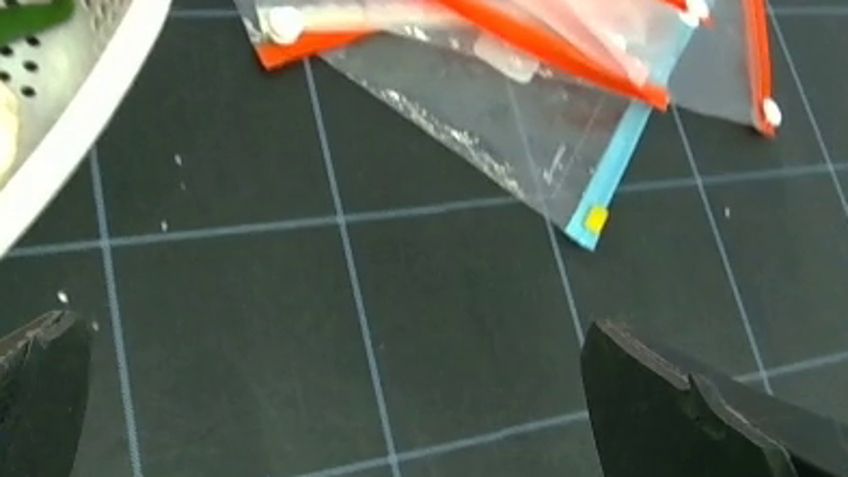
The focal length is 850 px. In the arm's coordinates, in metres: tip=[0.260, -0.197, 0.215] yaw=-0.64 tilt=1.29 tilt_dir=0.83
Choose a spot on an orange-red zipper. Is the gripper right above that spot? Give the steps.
Orange-red zipper: at (518, 33)
Where the gripper would land: (173, 475)
Offset right in the picture ~ 0.156 m
Offset up in the picture ~ 0.223 m
Picture right, in the arm's axes = (cos(yaw), sin(yaw)) = (cos(-0.64), sin(-0.64)) = (0.802, -0.597)
Picture up, in the arm's axes = (-sin(yaw), cos(yaw)) = (0.597, 0.802)
Move = offset right * picture right + offset up * picture up = 0.156 * (0.802, -0.597) + 0.223 * (0.597, 0.802) = (0.258, 0.086) m
New position = tip + move = (0.260, -0.197) + (0.258, 0.086) = (0.518, -0.111) m
Length of the move = sqrt(0.258**2 + 0.086**2) = 0.272 m
Lined up (within 0.02 m)? 0.272 >= 0.02, so no
